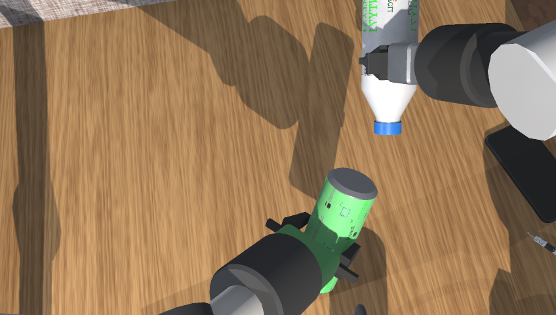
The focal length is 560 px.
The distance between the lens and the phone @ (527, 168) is 75 cm.
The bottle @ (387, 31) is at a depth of 57 cm.
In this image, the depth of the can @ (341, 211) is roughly 54 cm.
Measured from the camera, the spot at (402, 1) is 56 cm away.
